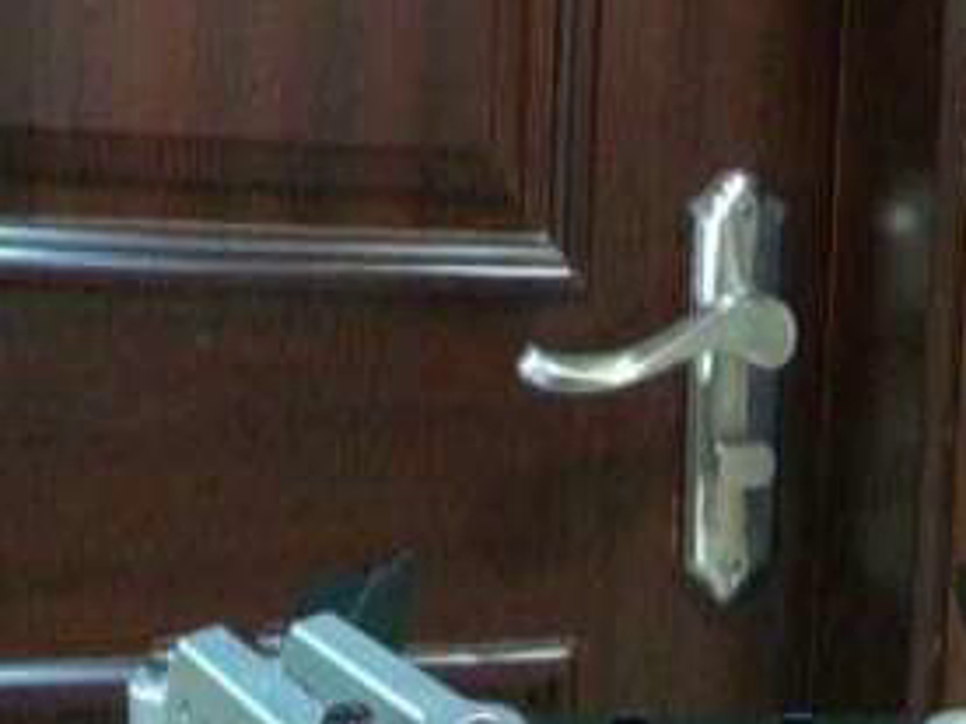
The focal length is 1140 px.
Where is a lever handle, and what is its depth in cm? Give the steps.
Location: (743, 327)
Endpoints: (518, 364), (795, 325)
Size in pixels = sqrt((795 - 518)^2 + (364 - 325)^2) = 280 px
Actual size ≈ 11.3 cm
Depth = focal length * actual size / size in pixels = 1140 * 11.3 / 280 = 46.0 cm
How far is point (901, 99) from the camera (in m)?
0.46
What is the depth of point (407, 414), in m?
0.47
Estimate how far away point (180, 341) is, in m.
0.45
